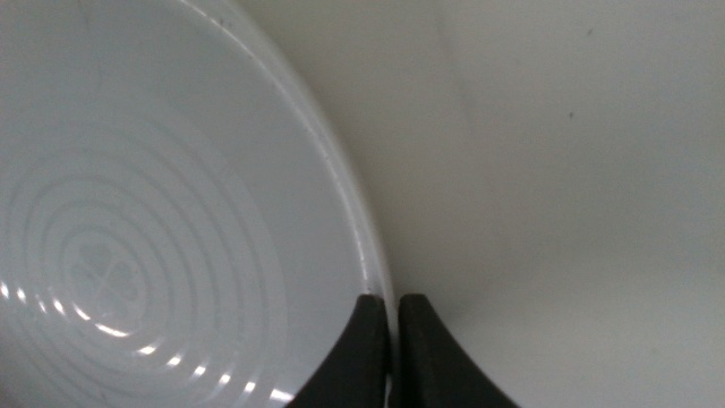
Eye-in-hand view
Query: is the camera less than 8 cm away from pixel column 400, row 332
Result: No.
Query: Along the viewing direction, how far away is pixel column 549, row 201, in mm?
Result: 107 mm.
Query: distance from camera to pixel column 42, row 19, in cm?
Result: 12.8 cm.
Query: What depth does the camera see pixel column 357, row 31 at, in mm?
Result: 111 mm.
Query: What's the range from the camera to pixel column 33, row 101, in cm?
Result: 13.7 cm.
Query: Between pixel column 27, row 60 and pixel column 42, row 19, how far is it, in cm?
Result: 1.2 cm.
